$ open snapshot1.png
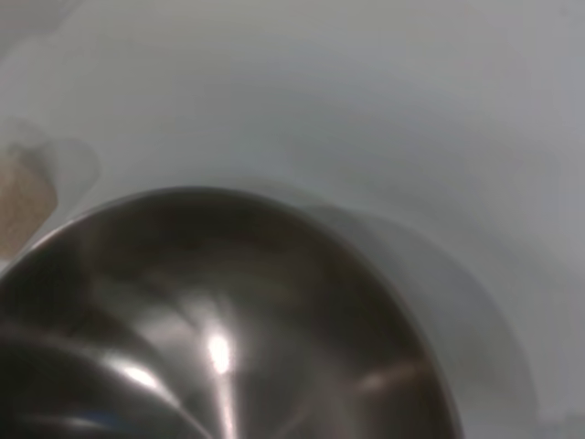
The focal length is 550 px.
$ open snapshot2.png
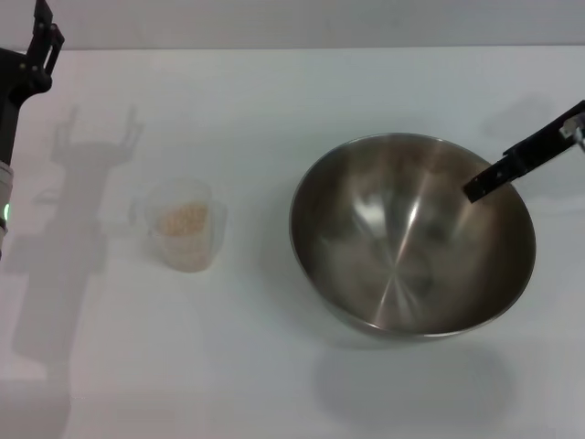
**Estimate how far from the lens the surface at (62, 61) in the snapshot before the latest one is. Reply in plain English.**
Along the camera's viewing axis, the surface at (62, 61) in the snapshot before the latest one is 37.4 cm out.

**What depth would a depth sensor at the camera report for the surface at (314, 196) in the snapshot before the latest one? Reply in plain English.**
The photo places the surface at (314, 196) in the snapshot before the latest one at a depth of 30.9 cm.

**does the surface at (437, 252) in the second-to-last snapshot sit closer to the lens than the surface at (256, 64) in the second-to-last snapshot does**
Yep

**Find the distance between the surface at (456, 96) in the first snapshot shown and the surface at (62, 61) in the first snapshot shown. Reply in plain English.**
Measured in 3D, the distance from the surface at (456, 96) in the first snapshot shown to the surface at (62, 61) in the first snapshot shown is 25.7 cm.

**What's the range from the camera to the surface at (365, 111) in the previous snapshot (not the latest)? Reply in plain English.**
The surface at (365, 111) in the previous snapshot (not the latest) is at a depth of 31.3 cm.

